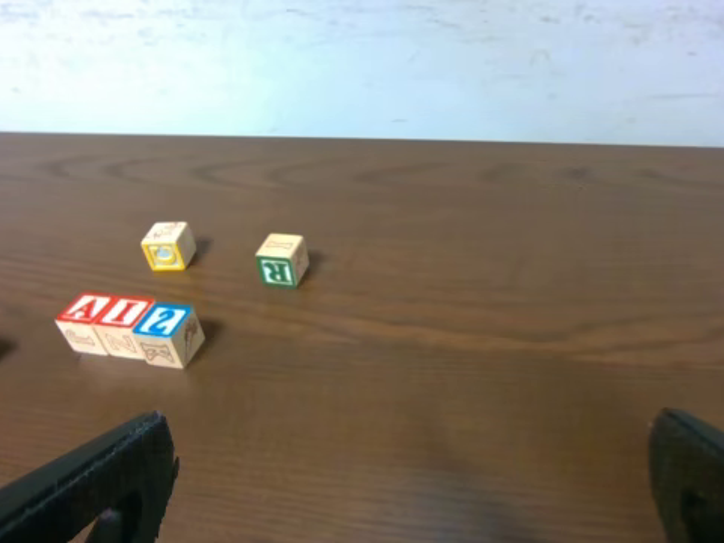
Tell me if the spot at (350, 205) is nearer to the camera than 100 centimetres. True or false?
true

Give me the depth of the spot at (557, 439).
approximately 26.6 centimetres

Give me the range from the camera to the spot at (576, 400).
approximately 28.4 centimetres

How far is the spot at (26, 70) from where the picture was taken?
approximately 71.7 centimetres

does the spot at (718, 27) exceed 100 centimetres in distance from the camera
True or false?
false

